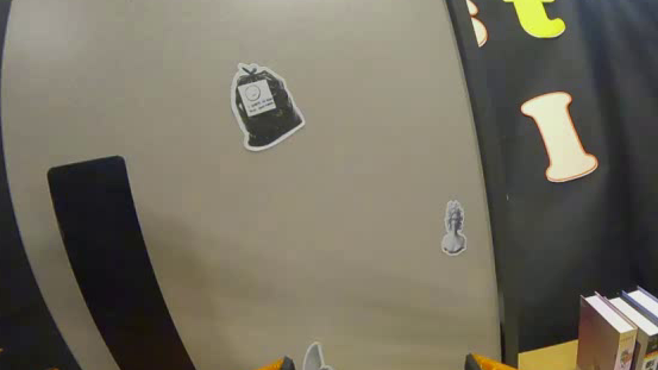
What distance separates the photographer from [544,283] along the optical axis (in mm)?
861

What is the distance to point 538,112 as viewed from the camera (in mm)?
948

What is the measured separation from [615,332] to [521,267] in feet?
1.668

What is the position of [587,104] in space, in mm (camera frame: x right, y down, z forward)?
(753, -280, 907)

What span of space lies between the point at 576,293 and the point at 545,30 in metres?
0.924

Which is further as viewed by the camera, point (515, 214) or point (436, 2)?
point (515, 214)

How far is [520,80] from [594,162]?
1.150 ft

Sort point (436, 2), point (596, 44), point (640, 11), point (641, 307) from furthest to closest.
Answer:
point (596, 44) > point (640, 11) > point (641, 307) > point (436, 2)

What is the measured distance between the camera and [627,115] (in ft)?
2.722

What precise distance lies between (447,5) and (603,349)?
0.599 m

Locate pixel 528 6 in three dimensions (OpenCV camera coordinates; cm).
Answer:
(64.6, -69.0, 100.9)

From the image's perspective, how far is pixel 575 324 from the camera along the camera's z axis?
81.2 centimetres

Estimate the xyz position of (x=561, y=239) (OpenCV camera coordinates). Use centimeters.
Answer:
(61.9, 16.7, 87.1)

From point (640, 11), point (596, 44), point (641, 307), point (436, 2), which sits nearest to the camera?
point (436, 2)

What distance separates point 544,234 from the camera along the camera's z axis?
34.90 inches

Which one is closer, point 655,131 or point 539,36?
point 655,131

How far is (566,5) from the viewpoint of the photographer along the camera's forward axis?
0.976m

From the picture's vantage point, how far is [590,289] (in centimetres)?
81.7

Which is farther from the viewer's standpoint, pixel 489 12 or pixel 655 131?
pixel 489 12

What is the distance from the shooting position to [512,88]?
980 millimetres

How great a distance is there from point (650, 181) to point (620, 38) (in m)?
0.517

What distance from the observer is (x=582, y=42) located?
94.1 centimetres

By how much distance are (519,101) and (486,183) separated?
0.783 metres
